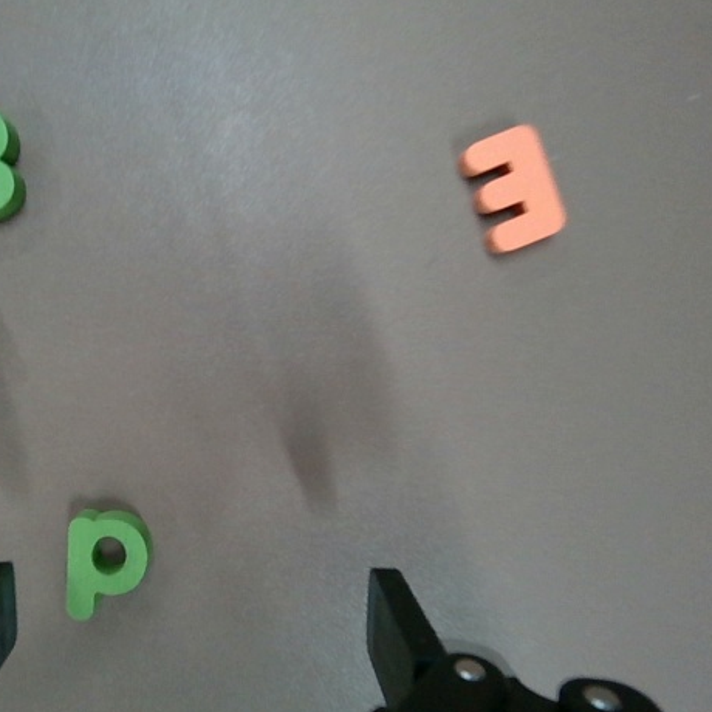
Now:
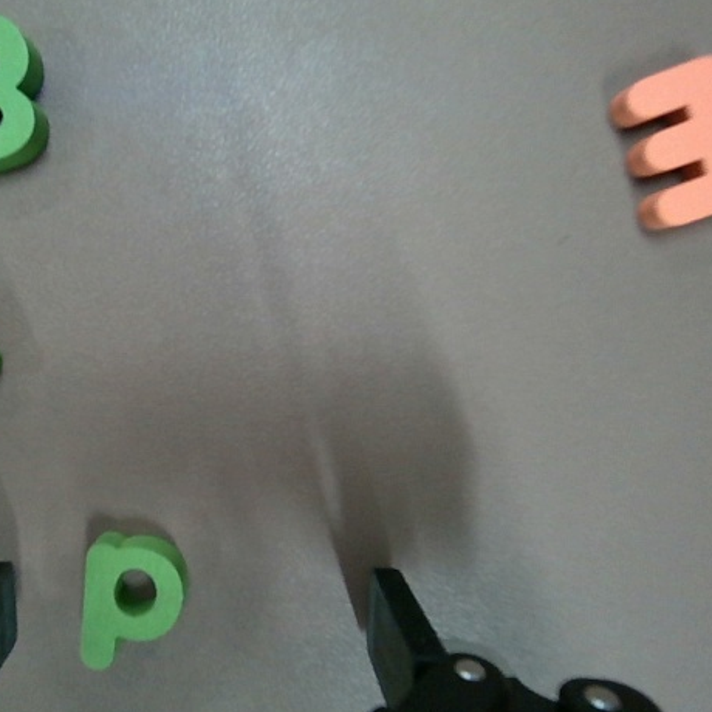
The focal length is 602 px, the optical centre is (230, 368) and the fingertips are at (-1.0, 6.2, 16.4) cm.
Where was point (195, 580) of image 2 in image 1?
[157, 543]
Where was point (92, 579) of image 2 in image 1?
[73, 546]
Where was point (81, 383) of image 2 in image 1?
[58, 389]
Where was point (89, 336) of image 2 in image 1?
[63, 352]
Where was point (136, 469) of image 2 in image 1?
[106, 457]
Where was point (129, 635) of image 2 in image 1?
[105, 590]
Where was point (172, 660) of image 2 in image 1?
[143, 611]
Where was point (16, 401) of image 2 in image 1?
[6, 407]
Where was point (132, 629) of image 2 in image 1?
[108, 585]
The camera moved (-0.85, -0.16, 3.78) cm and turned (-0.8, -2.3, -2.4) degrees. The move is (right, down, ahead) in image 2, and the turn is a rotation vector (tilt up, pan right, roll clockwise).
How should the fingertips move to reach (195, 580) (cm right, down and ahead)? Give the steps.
In image 1: (157, 543)
Lens distortion: small
With the camera's turn undone = (157, 543) rotated by (0.8, 2.3, 2.4) degrees = (175, 531)
Shift in y = 531 - 580 = -49 px
Pixels from centre = 531 - 368 = 163 px
Depth = (focal length · move down - pixels from centre · move ahead) / shift = (602 · (-0.16) - 163 · 3.78) / (-49) = (-96.32 - 616.14) / (-49) = -712.46 / (-49) = 14.5 cm
Right of the camera = (x - centre x) · depth / focal length = (195 - 230) · 14.5 / 602 = -0.8 cm
Down from the camera = (y - centre y) · depth / focal length = (580 - 368) · 14.5 / 602 = 5.1 cm
Offset = (right, down, depth) - fingertips = (-0.8, 5.1, 14.5) - (-1.0, 6.2, 16.4) = (0.2, -1.1, -1.9) cm
Is that point where the fingertips would close? maybe
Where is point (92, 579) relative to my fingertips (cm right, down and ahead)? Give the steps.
In image 1: (73, 546)
Lens distortion: small
With the camera's turn undone = (73, 546) rotated by (0.8, 2.3, 2.4) degrees = (92, 529)
Shift in y = 529 - 579 = -50 px
Pixels from centre = 529 - 368 = 161 px
Depth = (focal length · move down - pixels from centre · move ahead) / shift = (602 · (-0.16) - 161 · 3.78) / (-50) = (-96.32 - 608.58) / (-50) = -704.9 / (-50) = 14.1 cm
Right of the camera = (x - centre x) · depth / focal length = (92 - 230) · 14.1 / 602 = -3.2 cm
Down from the camera = (y - centre y) · depth / focal length = (579 - 368) · 14.1 / 602 = 4.9 cm
Offset = (right, down, depth) - fingertips = (-3.2, 4.9, 14.1) - (-1.0, 6.2, 16.4) = (-2.2, -1.3, -2.3) cm
Is that point where the fingertips would close? maybe
